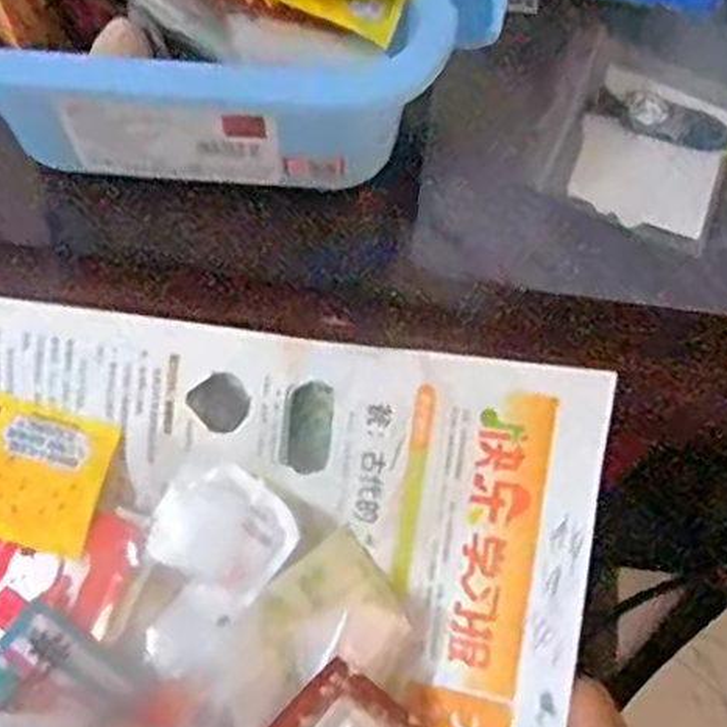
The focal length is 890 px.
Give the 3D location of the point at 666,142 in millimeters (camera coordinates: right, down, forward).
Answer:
(140, -102, 418)

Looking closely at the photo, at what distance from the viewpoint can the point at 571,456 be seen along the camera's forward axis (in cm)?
41.2

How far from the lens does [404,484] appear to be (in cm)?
41.2

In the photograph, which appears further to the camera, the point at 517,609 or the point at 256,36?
the point at 517,609

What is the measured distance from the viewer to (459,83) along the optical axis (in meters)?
0.405

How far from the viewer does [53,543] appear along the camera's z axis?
0.402 meters

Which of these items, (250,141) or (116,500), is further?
(116,500)

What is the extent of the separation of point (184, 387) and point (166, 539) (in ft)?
0.234

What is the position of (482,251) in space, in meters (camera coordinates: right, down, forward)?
(0.055, -0.051, 0.411)

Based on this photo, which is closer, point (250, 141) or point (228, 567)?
point (250, 141)

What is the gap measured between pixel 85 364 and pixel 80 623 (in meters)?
0.118

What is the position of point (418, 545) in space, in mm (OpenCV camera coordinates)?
(26, 85, 413)

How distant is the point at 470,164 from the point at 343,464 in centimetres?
14.8

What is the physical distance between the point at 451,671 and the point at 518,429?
115 mm

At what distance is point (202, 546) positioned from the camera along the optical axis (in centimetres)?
40.9

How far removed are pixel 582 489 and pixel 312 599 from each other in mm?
134

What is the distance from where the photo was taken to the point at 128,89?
1.039 feet

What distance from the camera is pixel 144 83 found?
315 mm

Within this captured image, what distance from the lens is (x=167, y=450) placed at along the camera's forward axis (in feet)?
1.342

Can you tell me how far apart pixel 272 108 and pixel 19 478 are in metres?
0.210

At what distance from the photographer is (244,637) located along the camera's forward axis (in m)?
0.394
